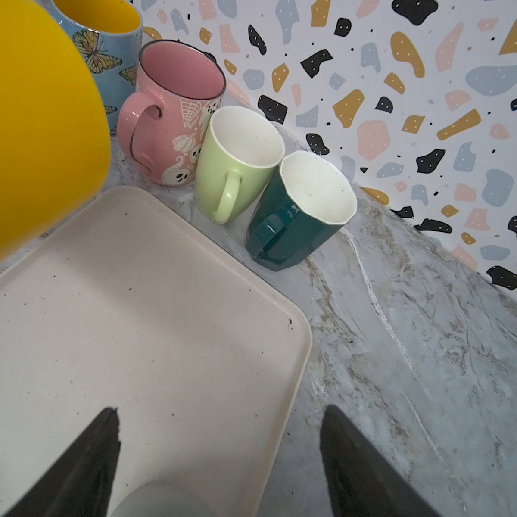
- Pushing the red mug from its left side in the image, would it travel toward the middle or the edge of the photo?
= the middle
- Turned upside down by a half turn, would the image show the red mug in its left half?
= no
